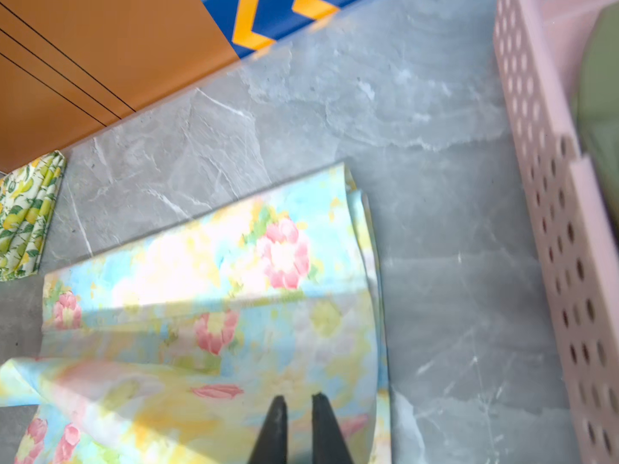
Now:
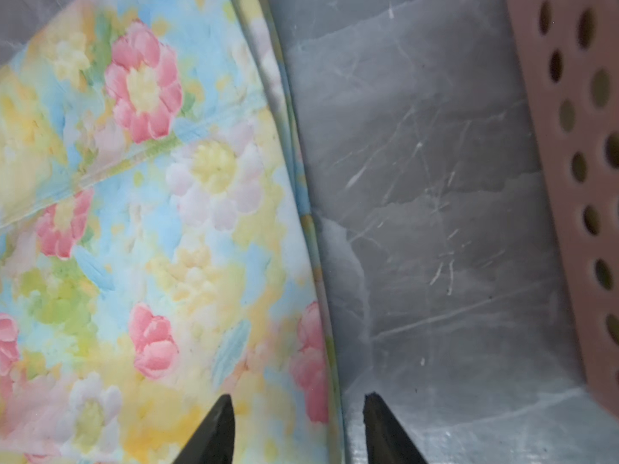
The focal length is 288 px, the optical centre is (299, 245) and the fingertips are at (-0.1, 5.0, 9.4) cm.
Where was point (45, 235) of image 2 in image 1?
[201, 334]
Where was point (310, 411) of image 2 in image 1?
out of view
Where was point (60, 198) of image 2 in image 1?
[212, 310]
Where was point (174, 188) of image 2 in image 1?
[296, 326]
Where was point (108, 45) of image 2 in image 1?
[264, 224]
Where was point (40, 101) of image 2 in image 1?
[210, 245]
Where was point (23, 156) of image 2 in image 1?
[189, 274]
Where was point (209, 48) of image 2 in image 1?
[332, 244]
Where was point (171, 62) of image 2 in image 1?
[305, 245]
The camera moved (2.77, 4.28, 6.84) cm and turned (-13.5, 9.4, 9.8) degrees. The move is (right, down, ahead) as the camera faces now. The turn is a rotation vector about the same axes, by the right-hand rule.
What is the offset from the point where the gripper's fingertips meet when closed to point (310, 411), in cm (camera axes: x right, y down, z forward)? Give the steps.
In image 1: out of view, so can't triangulate
Depth ≈ 11.0 cm
Right of the camera ≈ 0.4 cm
Down from the camera ≈ 6.0 cm
Offset = (right, down, depth) − fingertips = (0.4, 6.0, 11.0) − (-0.1, 5.0, 9.4) = (0.5, 1.0, 1.6) cm
Between the fingers? maybe
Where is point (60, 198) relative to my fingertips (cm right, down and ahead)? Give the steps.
In image 1: (212, 310)
Lens distortion: small
Corrected for the turn = (212, 310) rotated by (13.5, -9.4, -9.8) degrees = (168, 261)
Disparity in x = 168 − 60 = 108 px
Pixels from centre = 168 − 299 = -131 px
Depth = (focal length × move right − pixels from centre × move ahead) / disparity = (288 × 2.77 − (-131) × 6.84) / 108 = (797.76 − (-896.04)) / 108 = 1693.8 / 108 = 15.7 cm
Right of the camera ≈ -13.1 cm
Down from the camera ≈ -2.4 cm
Offset = (right, down, depth) − fingertips = (-13.1, -2.4, 15.7) − (-0.1, 5.0, 9.4) = (-13.0, -7.4, 6.3) cm
Between the fingers? no
